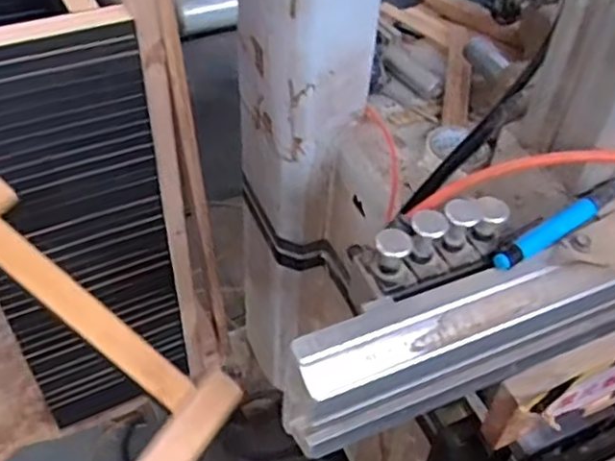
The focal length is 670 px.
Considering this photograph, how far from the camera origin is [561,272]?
382 millimetres

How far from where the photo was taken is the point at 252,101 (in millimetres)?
1141

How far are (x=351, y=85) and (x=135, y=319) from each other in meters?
0.46

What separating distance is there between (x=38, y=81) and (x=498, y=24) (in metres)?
0.87

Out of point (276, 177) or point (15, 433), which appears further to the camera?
point (276, 177)

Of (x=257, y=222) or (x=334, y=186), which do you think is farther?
(x=257, y=222)

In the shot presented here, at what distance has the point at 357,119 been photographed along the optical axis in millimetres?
1055

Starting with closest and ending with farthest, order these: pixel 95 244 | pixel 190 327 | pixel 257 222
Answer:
pixel 95 244 < pixel 190 327 < pixel 257 222

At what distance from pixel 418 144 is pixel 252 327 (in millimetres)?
924

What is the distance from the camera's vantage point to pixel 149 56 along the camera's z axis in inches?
22.39

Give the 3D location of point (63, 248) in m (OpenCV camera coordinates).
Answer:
(-0.265, 0.019, 0.728)

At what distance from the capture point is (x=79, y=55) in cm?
55.6

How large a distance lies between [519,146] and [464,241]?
120 mm

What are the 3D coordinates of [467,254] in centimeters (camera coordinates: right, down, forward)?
(9.1, 1.3, 38.1)

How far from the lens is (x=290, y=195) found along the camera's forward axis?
1.14m

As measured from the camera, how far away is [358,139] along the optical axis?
1037 millimetres

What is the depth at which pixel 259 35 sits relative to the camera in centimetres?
101.6

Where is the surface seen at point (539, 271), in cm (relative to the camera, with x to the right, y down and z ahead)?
(13.3, 2.3, 38.4)

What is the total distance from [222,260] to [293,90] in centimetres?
111.9

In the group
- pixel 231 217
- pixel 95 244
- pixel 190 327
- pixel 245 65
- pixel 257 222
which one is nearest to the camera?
pixel 95 244

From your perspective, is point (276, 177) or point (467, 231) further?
point (276, 177)

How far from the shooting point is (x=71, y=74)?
0.56m

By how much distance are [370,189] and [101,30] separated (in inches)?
22.51
